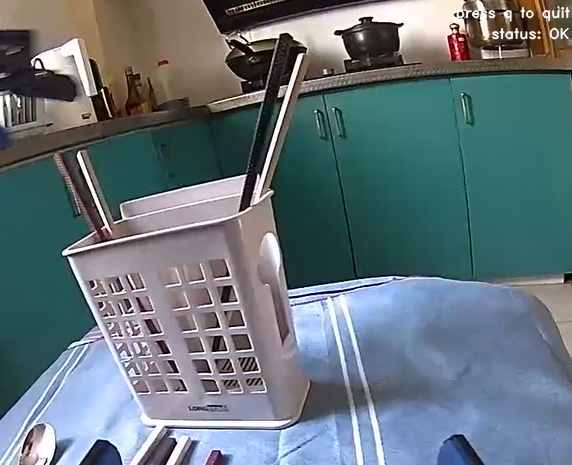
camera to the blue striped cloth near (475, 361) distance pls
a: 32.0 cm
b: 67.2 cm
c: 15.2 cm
a
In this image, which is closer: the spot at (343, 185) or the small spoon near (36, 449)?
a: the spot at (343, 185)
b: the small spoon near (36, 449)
b
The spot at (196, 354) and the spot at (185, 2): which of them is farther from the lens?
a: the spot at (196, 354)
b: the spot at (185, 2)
b
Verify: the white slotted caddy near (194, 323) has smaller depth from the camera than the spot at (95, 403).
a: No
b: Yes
b
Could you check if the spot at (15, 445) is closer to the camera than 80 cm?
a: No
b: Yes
b
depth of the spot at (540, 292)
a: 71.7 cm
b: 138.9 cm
b
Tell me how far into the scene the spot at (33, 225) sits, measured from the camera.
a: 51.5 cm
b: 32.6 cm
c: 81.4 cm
c
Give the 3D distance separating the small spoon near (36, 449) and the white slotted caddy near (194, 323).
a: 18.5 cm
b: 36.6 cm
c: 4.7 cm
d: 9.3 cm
a
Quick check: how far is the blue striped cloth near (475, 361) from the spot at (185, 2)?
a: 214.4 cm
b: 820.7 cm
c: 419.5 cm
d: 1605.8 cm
a
